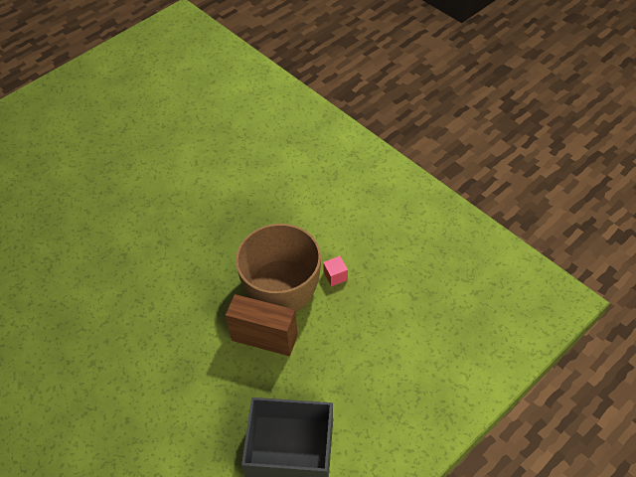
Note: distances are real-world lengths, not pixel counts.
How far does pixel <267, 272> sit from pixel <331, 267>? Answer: 8.7 cm
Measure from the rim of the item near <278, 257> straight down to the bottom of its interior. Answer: 6.4 cm
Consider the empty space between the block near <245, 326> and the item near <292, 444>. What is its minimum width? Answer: 8.0 cm
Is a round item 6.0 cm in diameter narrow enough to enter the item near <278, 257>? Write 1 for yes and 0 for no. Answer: 1
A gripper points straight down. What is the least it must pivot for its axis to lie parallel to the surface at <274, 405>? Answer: 1 deg
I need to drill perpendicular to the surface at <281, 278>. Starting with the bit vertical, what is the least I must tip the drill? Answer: 0 deg
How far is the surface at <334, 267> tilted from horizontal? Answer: 1 deg
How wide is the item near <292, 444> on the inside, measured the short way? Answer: 7.3 cm
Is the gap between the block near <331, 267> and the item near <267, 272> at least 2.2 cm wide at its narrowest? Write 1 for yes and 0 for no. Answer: 0
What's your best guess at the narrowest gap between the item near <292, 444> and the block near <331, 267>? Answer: 18.6 cm
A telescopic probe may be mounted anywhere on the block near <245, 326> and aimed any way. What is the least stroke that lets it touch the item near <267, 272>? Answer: 0.8 cm
